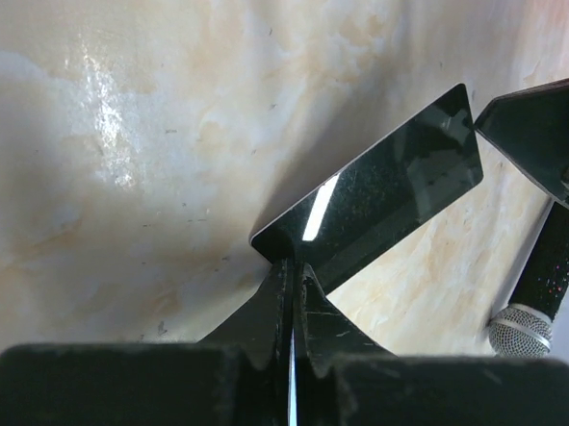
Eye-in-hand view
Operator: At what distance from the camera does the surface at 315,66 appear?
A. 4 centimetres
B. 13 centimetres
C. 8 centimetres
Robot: B.
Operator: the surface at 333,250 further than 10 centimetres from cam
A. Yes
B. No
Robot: A.
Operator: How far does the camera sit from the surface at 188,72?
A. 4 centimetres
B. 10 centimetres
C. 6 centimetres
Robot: B.
